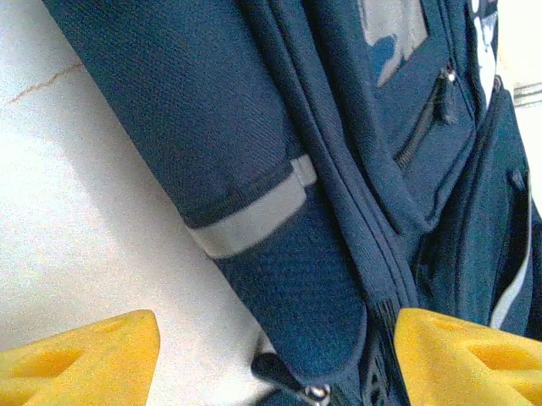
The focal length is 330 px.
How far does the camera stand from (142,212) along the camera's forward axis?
0.386ft

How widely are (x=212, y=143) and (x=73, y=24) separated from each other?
0.151 feet

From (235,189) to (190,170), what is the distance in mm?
13

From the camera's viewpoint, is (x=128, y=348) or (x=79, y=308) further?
(x=79, y=308)

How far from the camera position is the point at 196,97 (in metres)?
0.086

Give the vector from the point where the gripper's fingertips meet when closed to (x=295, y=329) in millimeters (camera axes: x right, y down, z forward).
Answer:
(7, 7, 16)

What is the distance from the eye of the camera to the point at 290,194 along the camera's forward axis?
104 millimetres

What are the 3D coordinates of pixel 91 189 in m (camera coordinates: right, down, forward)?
(-0.058, -0.004, 0.106)

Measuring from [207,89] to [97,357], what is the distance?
67 millimetres

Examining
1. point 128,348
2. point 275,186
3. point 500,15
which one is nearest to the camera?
point 128,348

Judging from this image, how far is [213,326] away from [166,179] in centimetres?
7.1

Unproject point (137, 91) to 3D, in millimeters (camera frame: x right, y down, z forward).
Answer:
(-35, -29, 86)

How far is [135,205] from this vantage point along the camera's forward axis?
11.6cm

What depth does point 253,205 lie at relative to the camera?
0.315ft

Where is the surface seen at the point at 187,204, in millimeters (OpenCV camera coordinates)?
(-24, 1, 95)

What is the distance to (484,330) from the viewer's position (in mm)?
75

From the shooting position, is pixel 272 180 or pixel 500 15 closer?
pixel 272 180

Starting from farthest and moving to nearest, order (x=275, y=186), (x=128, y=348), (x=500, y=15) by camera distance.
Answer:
(x=500, y=15), (x=275, y=186), (x=128, y=348)

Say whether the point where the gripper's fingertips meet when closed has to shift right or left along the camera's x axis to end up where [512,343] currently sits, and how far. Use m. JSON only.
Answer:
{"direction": "right", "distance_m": 0.050}

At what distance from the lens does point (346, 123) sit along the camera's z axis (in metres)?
0.119

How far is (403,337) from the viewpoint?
0.090 metres

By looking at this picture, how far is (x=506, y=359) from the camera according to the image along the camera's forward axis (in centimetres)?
7.0

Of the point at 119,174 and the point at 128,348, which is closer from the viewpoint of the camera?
the point at 128,348

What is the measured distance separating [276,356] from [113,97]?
123 millimetres

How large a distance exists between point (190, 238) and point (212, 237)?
0.122ft

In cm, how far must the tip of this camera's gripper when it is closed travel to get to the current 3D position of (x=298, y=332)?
2.0

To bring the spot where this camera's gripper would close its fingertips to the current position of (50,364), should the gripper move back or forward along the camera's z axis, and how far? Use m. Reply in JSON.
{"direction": "back", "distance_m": 0.022}
